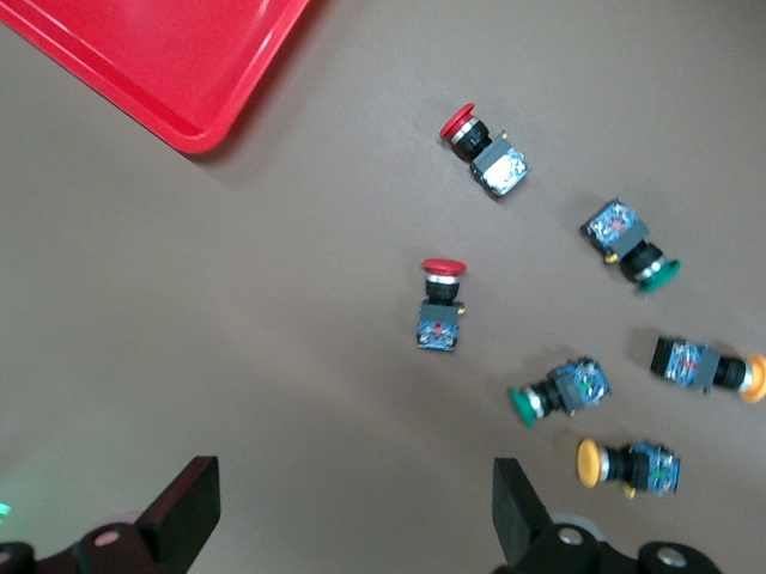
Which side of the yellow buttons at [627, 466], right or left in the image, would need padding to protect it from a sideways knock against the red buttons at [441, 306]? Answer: Left.
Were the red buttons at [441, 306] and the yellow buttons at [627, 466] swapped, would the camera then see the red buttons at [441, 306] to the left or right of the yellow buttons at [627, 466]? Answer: Right.
